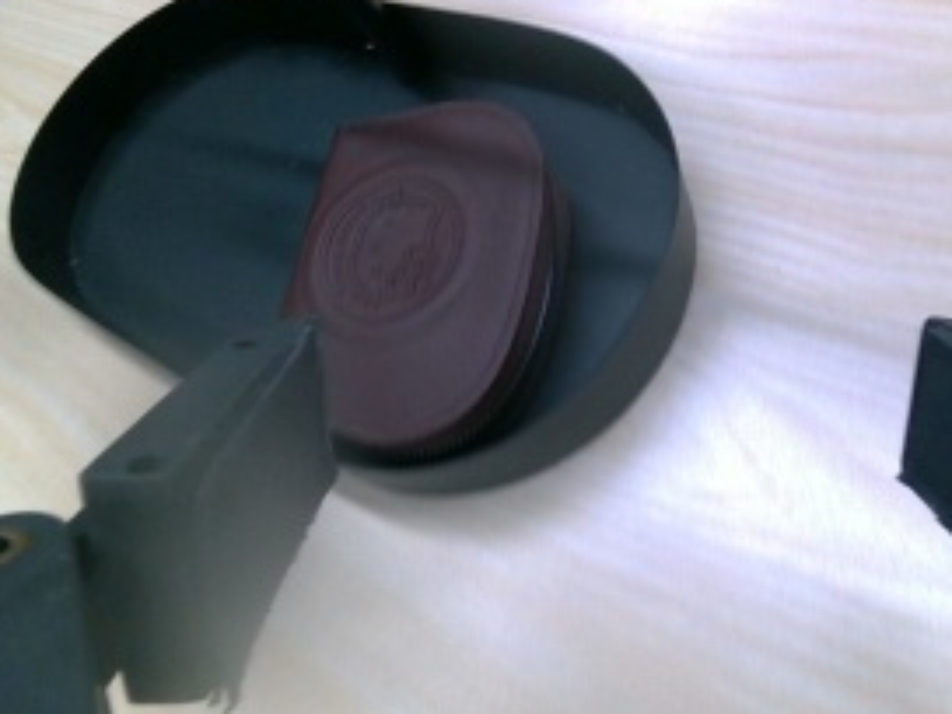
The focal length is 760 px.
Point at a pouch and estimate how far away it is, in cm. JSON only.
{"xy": [418, 267], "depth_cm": 22.3}
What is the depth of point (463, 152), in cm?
23.3
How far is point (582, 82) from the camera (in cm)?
26.1
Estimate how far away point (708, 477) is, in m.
0.198
